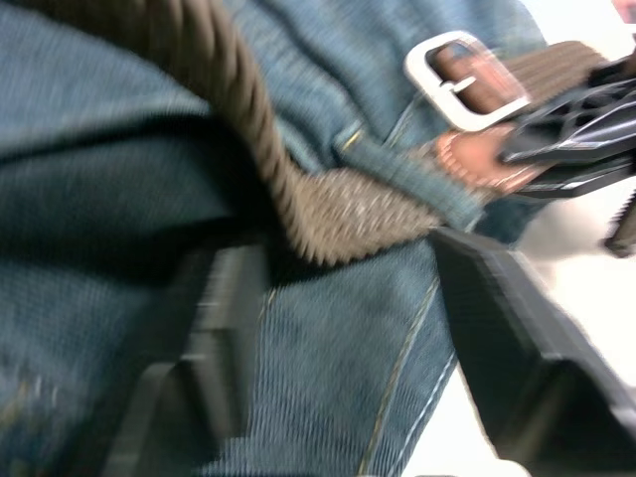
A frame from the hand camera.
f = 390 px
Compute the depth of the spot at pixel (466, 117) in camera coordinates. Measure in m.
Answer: 0.146 meters.
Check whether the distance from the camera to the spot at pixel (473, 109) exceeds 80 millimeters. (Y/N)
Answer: Y.
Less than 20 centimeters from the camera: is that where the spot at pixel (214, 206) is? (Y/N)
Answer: Y.
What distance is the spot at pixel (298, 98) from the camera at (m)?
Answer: 0.117 meters.
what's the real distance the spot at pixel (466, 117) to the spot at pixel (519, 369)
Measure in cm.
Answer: 10.9 centimeters.
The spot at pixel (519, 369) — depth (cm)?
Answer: 6.3 centimeters.
